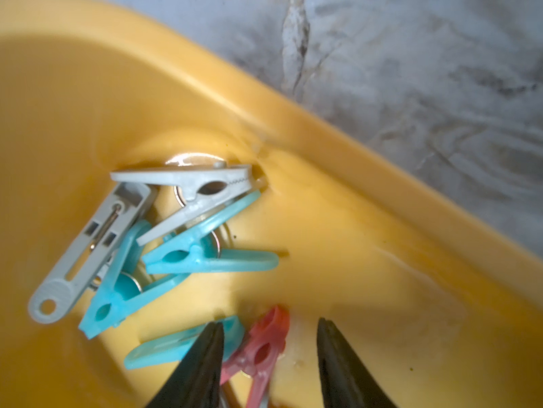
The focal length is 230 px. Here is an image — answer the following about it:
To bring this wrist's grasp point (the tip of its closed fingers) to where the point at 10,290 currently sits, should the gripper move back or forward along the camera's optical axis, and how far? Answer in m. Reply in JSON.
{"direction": "back", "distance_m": 0.017}

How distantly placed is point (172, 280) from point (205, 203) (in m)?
0.038

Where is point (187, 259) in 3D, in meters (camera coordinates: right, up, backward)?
(-0.035, -0.022, -0.095)

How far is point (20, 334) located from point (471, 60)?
0.662 ft

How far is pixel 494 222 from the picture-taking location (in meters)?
0.097

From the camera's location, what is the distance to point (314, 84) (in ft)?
0.309

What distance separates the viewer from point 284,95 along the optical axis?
95 millimetres

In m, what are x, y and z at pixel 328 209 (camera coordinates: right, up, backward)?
(0.025, -0.002, -0.099)

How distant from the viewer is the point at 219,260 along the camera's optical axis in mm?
97

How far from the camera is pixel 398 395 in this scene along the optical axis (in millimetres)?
109

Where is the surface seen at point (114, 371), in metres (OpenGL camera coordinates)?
(-0.080, -0.080, -0.118)

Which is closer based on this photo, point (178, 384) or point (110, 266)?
point (178, 384)

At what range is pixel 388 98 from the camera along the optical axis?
93 millimetres

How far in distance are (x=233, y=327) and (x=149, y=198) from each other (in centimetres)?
6.3

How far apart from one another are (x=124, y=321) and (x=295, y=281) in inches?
3.43

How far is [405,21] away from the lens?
8.8 cm

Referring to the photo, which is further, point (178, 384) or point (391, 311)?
point (391, 311)

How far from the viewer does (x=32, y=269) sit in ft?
0.268

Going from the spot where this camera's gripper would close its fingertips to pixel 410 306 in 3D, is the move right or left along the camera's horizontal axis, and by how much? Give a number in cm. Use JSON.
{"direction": "right", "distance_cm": 6.1}

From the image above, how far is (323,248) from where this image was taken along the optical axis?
101 millimetres

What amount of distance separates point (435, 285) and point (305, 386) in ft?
0.246

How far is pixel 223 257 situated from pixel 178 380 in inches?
1.66

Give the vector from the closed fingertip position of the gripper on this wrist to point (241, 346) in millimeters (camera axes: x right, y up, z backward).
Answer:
(-14, -8, -5)

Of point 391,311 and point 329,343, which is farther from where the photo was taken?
point 391,311

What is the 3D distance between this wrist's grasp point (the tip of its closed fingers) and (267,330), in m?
0.004
